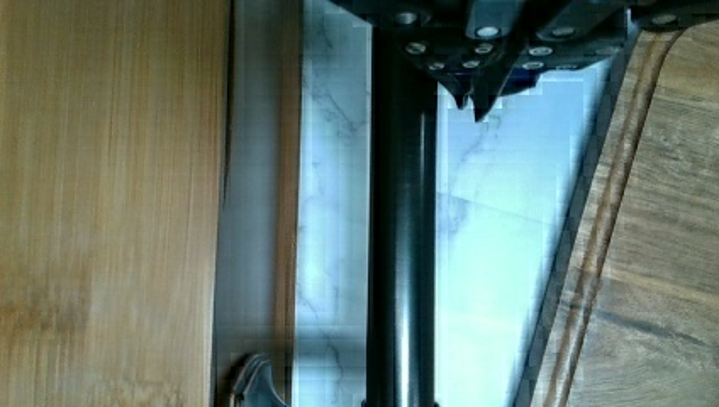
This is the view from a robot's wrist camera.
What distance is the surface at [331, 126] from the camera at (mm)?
232 mm
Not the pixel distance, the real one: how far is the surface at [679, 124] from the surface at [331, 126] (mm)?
154 mm
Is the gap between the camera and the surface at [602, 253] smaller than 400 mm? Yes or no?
yes
